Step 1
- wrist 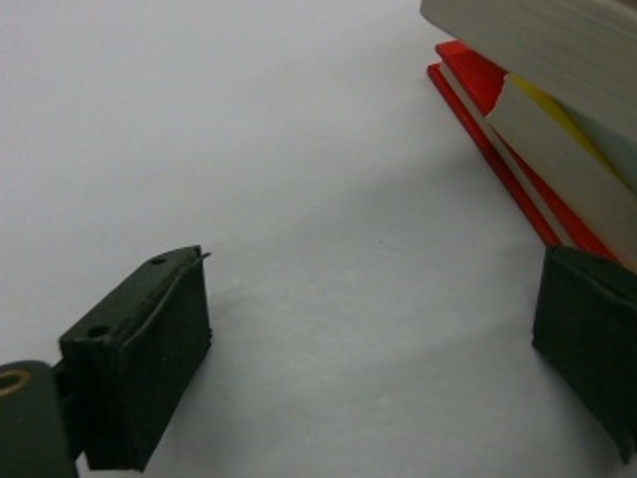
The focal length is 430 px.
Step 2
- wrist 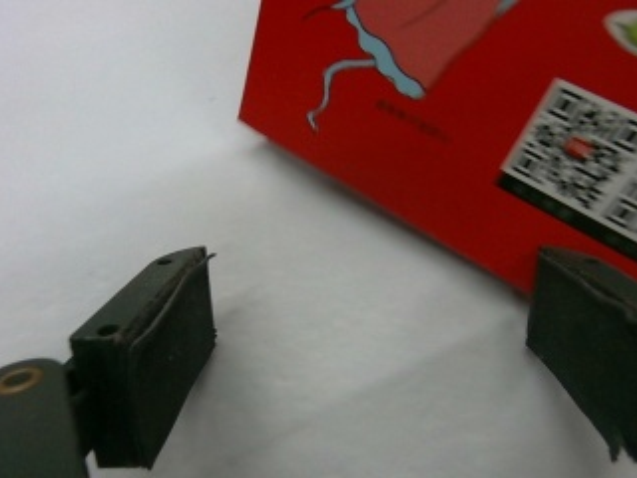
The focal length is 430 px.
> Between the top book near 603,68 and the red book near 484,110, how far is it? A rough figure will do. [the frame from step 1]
51 millimeters
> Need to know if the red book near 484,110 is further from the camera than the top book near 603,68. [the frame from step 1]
yes
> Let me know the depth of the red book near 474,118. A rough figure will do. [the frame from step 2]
93 millimeters
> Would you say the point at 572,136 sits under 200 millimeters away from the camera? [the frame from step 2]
yes
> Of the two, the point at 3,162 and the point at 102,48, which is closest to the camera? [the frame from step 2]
the point at 3,162
